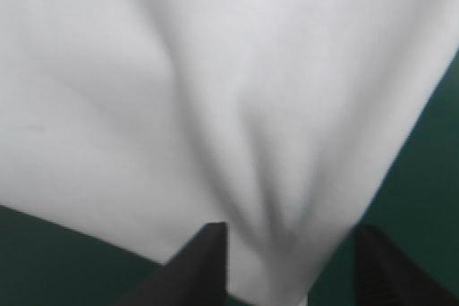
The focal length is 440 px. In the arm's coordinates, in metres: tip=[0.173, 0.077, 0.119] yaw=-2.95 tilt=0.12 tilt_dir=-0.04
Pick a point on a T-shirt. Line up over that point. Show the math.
T-shirt: pixel (224, 80)
Going straight down, the gripper lands at: (301, 197)
Error right in the image: about -0.027 m
Error up in the image: about 0.041 m
Image right, in the arm's axes = (cos(yaw), sin(yaw)) = (cos(-2.95), sin(-2.95)) = (-0.982, -0.190)
Image up, in the arm's axes = (-sin(yaw), cos(yaw)) = (0.190, -0.982)
Move = error right * image right + error up * image up = -0.027 * (-0.982, -0.190) + 0.041 * (0.190, -0.982) = (0.034, -0.035) m
Target = tip + move = (0.173, 0.077) + (0.034, -0.035) = (0.207, 0.042) m
Distance to move = sqrt(0.034^2 + (-0.035)^2) = 0.049 m
Lined up already (within 0.02 m)? 0.049 >= 0.02, so no
